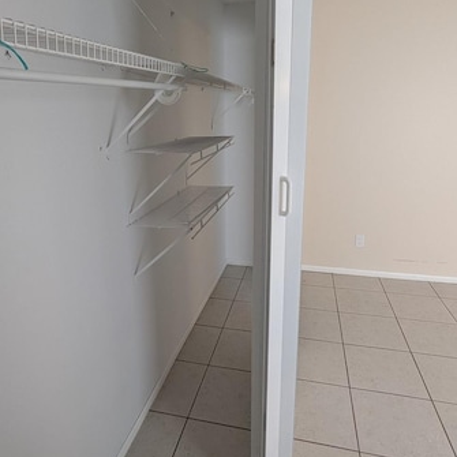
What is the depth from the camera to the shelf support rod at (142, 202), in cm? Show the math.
Opposite edges: (128, 212), (189, 155)
Actual size across the line of sight: about 35.8 cm
Apparent size = sqrt((189 - 128)^2 + (212 - 155)^2) = 83 px
Focal length: about 380 px
Distance = focal length * actual size / apparent size = 380 * 35.8 / 83 = 163.9 cm
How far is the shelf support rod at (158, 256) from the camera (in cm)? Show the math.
Opposite edges: (133, 273), (186, 234)
Actual size across the line of sight: about 28.9 cm
Apparent size = sqrt((186 - 133)^2 + (273 - 234)^2) = 66 px
Distance = focal length * actual size / apparent size = 380 * 28.9 / 66 = 166.4 cm
